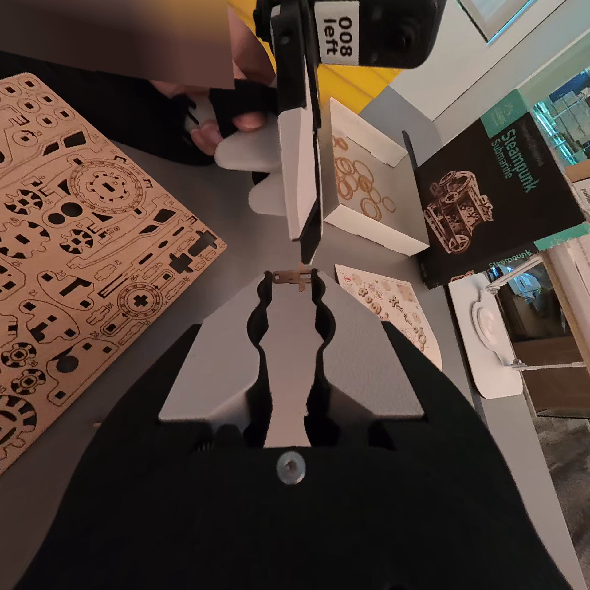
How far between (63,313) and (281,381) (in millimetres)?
152

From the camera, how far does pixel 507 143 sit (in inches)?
11.75

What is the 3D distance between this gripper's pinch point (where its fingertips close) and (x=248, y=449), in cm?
11.0

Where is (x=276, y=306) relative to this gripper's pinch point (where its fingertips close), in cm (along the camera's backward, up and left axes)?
(-7.7, -2.4, 1.6)

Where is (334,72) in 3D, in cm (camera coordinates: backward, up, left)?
(-32.7, 29.4, -5.2)

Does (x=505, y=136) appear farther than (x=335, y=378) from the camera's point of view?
Yes

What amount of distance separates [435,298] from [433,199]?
150 millimetres

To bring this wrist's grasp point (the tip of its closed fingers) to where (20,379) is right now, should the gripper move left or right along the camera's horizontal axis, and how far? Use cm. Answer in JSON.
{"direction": "left", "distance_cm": 14.1}

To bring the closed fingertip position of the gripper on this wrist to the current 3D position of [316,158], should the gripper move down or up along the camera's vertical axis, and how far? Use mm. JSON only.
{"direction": "up", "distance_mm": 89}

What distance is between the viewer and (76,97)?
0.584ft

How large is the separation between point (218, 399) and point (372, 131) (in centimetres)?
44.7

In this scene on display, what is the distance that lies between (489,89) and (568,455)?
3.468 m

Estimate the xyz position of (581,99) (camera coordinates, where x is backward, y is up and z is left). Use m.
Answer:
(-2.413, 1.907, -2.791)

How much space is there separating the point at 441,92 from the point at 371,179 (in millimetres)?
3354

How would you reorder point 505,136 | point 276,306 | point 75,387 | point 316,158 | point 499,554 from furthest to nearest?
1. point 505,136
2. point 276,306
3. point 316,158
4. point 75,387
5. point 499,554

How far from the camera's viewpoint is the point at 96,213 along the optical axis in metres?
0.162

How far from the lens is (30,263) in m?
0.141

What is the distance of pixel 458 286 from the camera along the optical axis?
42.6 cm

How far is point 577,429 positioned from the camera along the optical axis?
242.8cm

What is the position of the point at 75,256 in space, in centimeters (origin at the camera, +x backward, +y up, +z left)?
(-15.2, 2.4, 13.5)

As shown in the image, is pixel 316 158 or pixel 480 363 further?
pixel 480 363

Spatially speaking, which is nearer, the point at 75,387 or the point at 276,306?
the point at 75,387

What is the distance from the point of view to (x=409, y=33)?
159mm

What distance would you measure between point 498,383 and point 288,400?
38.4 cm

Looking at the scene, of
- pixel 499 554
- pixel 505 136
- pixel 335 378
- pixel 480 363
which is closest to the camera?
pixel 499 554

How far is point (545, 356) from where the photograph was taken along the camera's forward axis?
2.026 m

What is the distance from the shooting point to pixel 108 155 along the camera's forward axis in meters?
0.174
